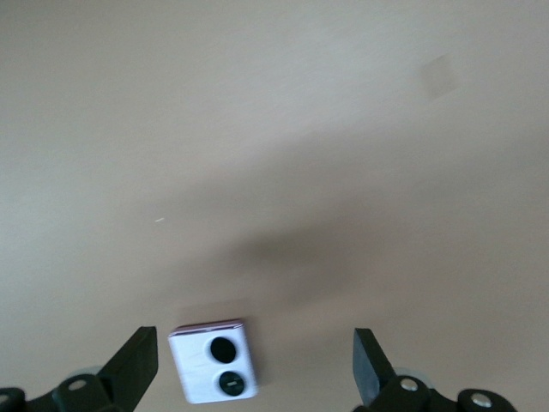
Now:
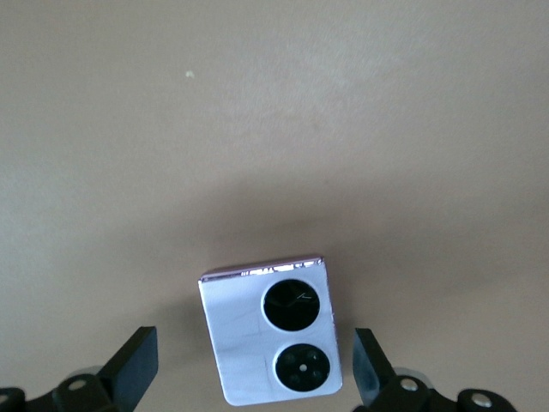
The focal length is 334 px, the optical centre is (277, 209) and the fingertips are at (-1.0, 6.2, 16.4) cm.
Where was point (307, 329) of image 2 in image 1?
[233, 362]
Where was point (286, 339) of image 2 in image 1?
[220, 368]
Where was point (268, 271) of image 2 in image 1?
[208, 332]
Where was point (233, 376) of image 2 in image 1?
[192, 387]
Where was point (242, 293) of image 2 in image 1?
[194, 343]
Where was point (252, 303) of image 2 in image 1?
[200, 349]
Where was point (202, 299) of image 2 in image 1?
[170, 346]
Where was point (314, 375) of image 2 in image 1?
[238, 388]
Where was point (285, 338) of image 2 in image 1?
[220, 367]
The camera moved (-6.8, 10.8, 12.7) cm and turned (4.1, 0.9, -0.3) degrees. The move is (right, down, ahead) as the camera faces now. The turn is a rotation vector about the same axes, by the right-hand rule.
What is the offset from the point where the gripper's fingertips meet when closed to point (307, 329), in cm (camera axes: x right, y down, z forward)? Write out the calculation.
Match in image 1: (233, 362)
Lens distortion: small
With the camera's turn undone = (233, 362) rotated by (-4.1, -0.9, 0.3) degrees = (225, 392)
Parallax in x = 225 − 307 = -82 px
Pixels from centre = 225 − 277 = -52 px
Depth = (focal length × move right − pixels from centre × move ahead) / parallax = (334 × (-6.8) − (-52) × 12.7) / (-82) = (-2271.2 − (-660.4)) / (-82) = -1610.8 / (-82) = 19.6 cm
Right of the camera = (x − centre x) × depth / focal length = (307 − 277) × 19.6 / 334 = 1.8 cm
Down from the camera = (y − centre y) × depth / focal length = (329 − 209) × 19.6 / 334 = 7.0 cm
Offset = (right, down, depth) − fingertips = (1.8, 7.0, 19.6) − (-1.0, 6.2, 16.4) = (2.8, 0.8, 3.2) cm
Between the fingers? no
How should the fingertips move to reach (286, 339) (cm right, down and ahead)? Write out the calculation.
Match in image 1: (220, 368)
Lens distortion: small
With the camera's turn undone = (220, 368) rotated by (-4.1, -0.9, 0.3) degrees = (211, 399)
Parallax in x = 211 − 286 = -75 px
Pixels from centre = 211 − 277 = -66 px
Depth = (focal length × move right − pixels from centre × move ahead) / parallax = (334 × (-6.8) − (-66) × 12.7) / (-75) = (-2271.2 − (-838.2)) / (-75) = -1433 / (-75) = 19.1 cm
Right of the camera = (x − centre x) × depth / focal length = (286 − 277) × 19.1 / 334 = 0.5 cm
Down from the camera = (y − centre y) × depth / focal length = (339 − 209) × 19.1 / 334 = 7.4 cm
Offset = (right, down, depth) − fingertips = (0.5, 7.4, 19.1) − (-1.0, 6.2, 16.4) = (1.5, 1.2, 2.7) cm
Between the fingers? no
